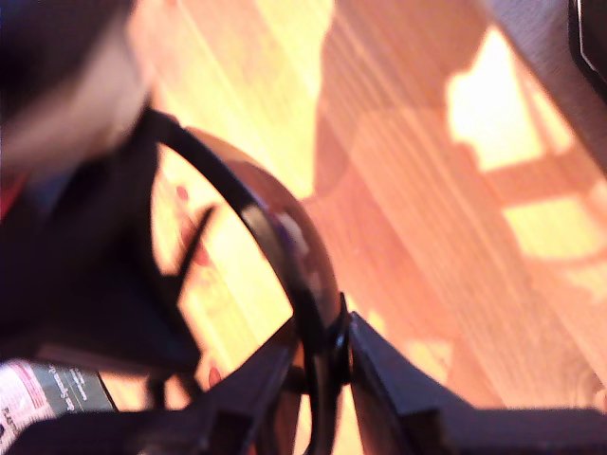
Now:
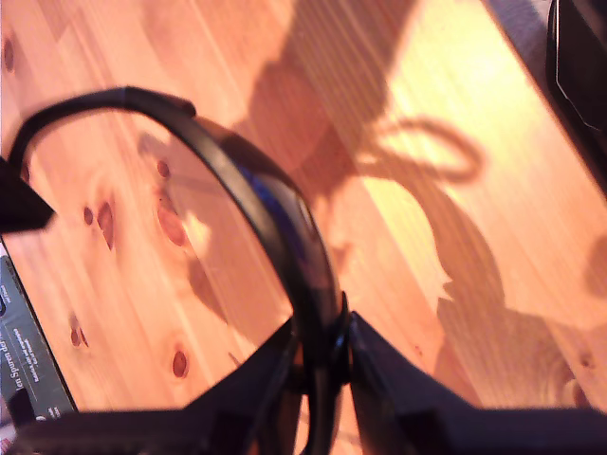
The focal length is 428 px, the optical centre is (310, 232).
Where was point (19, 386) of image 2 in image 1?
[68, 403]
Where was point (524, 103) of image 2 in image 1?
[532, 113]
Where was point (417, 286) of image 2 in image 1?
[437, 300]
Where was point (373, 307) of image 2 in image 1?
[395, 321]
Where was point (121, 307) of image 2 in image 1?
hidden
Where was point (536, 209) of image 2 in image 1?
[552, 219]
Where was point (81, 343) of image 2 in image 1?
hidden
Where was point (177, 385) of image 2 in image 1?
hidden
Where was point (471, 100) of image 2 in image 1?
[478, 112]
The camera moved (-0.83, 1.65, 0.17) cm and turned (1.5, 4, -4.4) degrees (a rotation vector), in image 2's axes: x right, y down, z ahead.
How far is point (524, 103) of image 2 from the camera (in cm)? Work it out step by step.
Same point in image 1: (532, 113)
Lens distortion: small
Without the rotation = (532, 113) rotated by (-1.5, -4, 4.4) degrees = (502, 144)
Disparity in y = 144 - 103 = 41 px
Pixels from centre = 144 - 232 = -88 px
Depth = (focal length * move down - pixels from centre * move ahead) / disparity = (428 * 1.65 - (-88) * 0.17) / 41 = (706.2 - (-14.96)) / 41 = 721.16 / 41 = 17.6 cm
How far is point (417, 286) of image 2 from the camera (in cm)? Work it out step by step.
Same point in image 1: (437, 300)
Lens distortion: small
Without the rotation = (437, 300) rotated by (-1.5, -4, 4.4) degrees = (400, 319)
Disparity in y = 319 - 286 = 33 px
Pixels from centre = 319 - 232 = 87 px
Depth = (focal length * move down - pixels from centre * move ahead) / disparity = (428 * 1.65 - 87 * 0.17) / 33 = (706.2 - 14.79) / 33 = 691.41 / 33 = 21.0 cm
